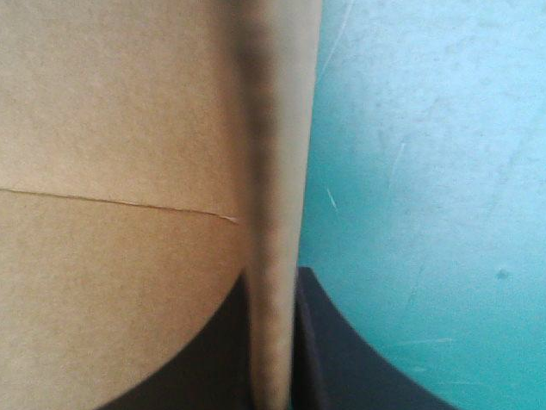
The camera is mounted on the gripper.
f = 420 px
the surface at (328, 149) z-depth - 172 mm
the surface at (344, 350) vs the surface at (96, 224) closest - The surface at (344, 350)
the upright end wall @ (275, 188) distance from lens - 173 mm
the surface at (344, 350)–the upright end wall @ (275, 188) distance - 100 mm
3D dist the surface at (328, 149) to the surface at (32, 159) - 123 mm
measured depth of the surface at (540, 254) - 174 mm
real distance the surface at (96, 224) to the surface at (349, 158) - 109 mm
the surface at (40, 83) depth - 168 mm
